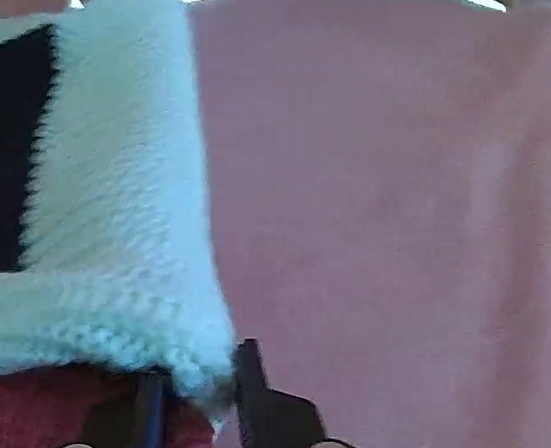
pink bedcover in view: Y
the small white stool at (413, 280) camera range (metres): Small white stool not visible
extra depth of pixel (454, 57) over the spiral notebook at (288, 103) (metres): Spiral notebook not visible
